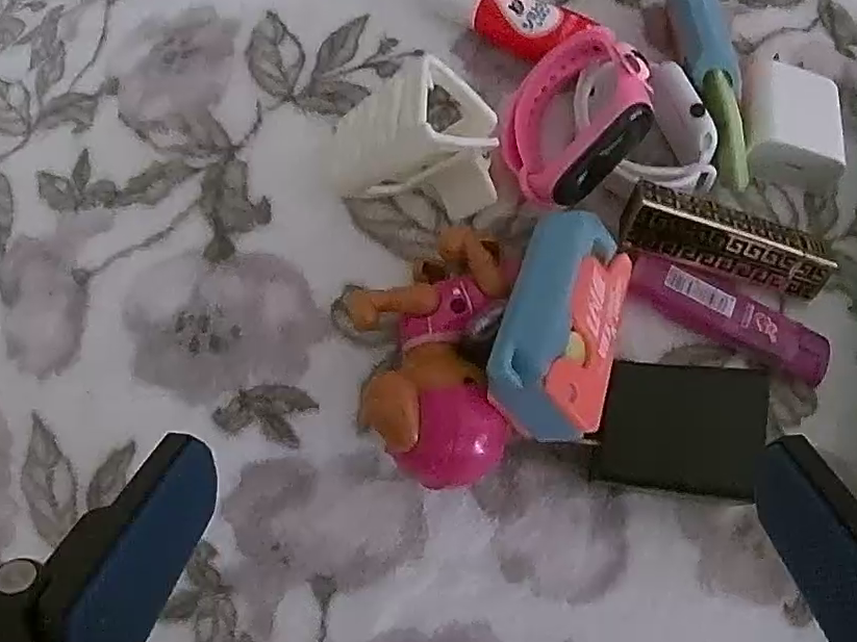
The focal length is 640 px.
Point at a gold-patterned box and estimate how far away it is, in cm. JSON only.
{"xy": [730, 240], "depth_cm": 20.7}
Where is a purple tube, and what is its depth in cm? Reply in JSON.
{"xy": [730, 318], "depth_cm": 20.7}
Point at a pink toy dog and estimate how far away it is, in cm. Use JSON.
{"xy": [433, 376], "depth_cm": 17.6}
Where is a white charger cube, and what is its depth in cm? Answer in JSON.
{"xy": [796, 128], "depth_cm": 22.0}
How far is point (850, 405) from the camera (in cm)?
20.7
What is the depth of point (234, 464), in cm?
19.4
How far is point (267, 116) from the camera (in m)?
0.243
